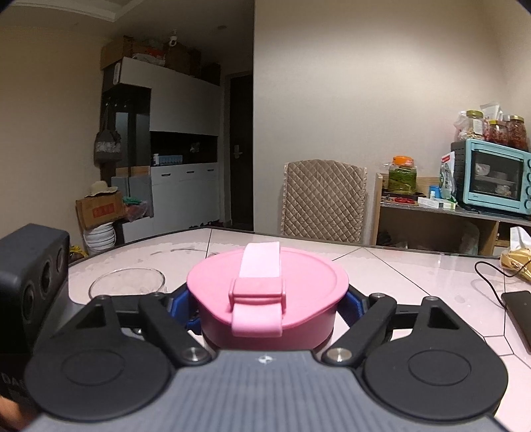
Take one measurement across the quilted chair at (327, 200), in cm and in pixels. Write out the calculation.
Real span: about 41.4 cm
Opposite edges: (282, 197), (364, 203)
Span in the image = sqrt((364 - 282)^2 + (203 - 197)^2) = 82 px
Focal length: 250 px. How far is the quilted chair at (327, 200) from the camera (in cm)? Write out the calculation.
Depth = focal length * real span / span in the image = 250 * 41.4 / 82 = 126.2 cm
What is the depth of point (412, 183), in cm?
101.1
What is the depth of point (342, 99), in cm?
115.8
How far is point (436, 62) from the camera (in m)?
0.876
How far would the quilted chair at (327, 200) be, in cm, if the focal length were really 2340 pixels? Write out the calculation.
Depth = focal length * real span / span in the image = 2340 * 41.4 / 82 = 1181.4 cm
